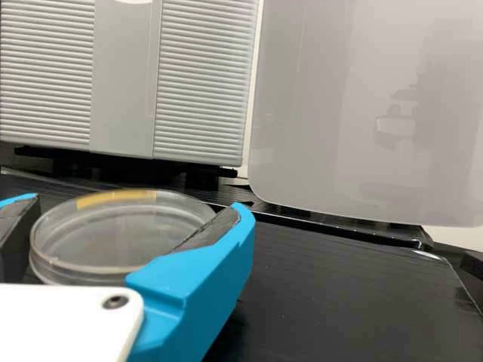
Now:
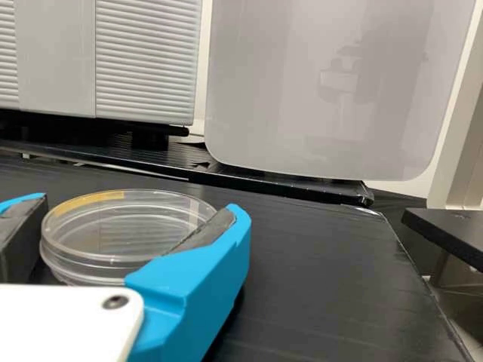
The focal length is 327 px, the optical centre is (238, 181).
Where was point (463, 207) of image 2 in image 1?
out of view
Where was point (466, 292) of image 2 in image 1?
out of view
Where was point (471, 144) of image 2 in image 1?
out of view
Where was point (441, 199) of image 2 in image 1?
out of view
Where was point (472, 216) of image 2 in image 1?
out of view
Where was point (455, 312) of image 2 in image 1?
out of view
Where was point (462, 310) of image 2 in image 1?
out of view
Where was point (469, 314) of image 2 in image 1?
out of view
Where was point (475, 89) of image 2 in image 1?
out of view
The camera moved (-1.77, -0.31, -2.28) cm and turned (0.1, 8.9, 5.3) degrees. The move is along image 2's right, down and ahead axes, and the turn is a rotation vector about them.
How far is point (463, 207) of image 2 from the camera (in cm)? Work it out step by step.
In image 1: out of view, so can't triangulate
Depth by eye: about 28.1 cm
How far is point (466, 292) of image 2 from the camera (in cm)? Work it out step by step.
In image 1: out of view, so can't triangulate
Depth by eye: about 23.6 cm
